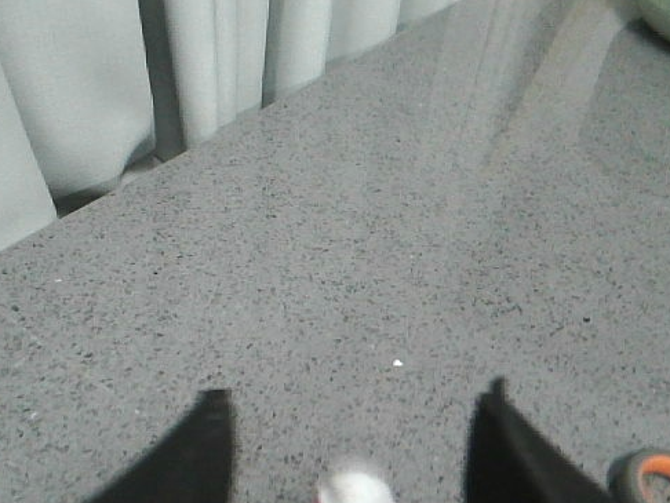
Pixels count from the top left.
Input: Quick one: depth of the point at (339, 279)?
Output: 0.352 metres
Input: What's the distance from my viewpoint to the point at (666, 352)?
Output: 0.339 metres
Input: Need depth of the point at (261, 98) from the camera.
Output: 0.508 metres
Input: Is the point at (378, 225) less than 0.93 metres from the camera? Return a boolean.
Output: True
